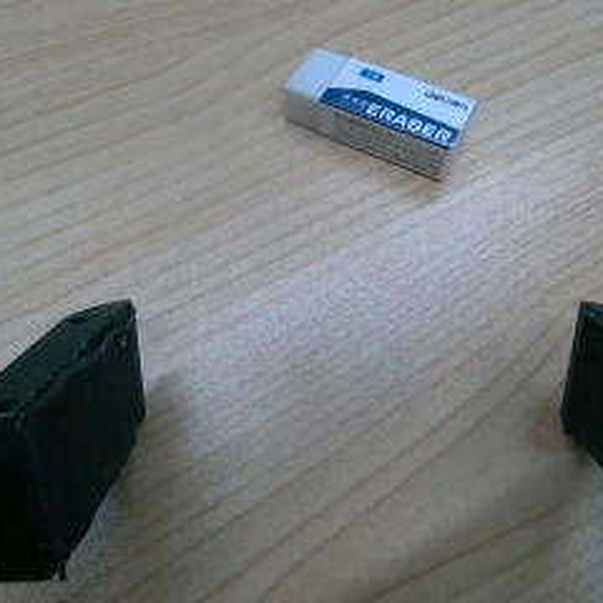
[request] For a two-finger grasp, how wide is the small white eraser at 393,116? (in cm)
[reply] 1.9 centimeters.
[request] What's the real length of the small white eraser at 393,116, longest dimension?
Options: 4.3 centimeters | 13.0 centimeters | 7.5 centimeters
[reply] 4.3 centimeters
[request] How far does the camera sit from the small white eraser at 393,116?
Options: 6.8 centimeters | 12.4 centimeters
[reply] 12.4 centimeters
